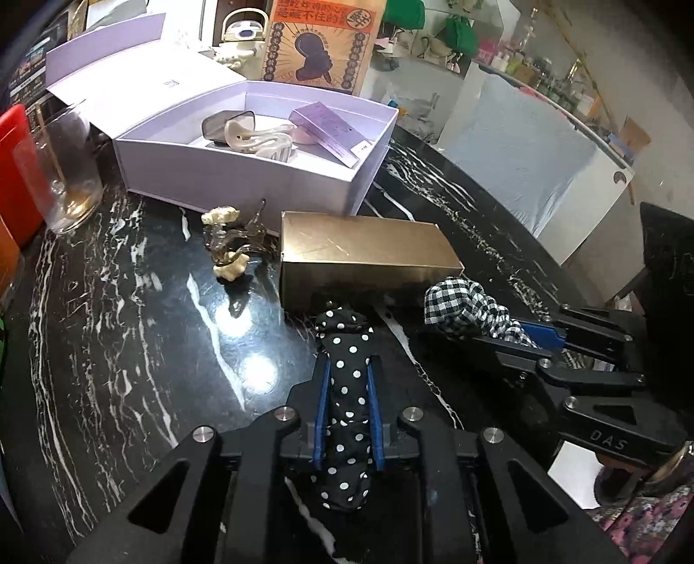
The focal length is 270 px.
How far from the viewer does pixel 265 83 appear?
266 mm

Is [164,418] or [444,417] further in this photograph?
[444,417]

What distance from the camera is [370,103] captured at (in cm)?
26.5

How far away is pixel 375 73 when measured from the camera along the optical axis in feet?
5.16

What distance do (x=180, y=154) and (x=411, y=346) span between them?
201mm

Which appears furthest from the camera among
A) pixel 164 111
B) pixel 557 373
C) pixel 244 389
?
pixel 164 111

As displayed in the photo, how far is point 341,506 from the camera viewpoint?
83 millimetres

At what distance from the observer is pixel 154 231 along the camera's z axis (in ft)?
0.53

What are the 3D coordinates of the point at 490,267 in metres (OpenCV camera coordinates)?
(0.129, -0.023, 0.212)

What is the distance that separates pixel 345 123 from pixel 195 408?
0.959ft

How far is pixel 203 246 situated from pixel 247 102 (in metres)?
0.28

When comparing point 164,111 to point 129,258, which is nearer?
point 129,258

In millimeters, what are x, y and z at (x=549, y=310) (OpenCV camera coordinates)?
(196, 16, 202)

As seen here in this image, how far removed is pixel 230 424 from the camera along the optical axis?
108mm

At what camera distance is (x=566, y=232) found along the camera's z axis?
1.06m

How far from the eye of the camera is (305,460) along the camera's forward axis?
64 mm

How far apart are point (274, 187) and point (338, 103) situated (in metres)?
0.22

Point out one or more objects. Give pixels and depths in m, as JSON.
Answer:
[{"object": "open purple box", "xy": [260, 174], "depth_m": 0.142}, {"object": "small purple box", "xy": [330, 132], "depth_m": 0.230}, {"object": "gold box", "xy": [365, 252], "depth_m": 0.128}]
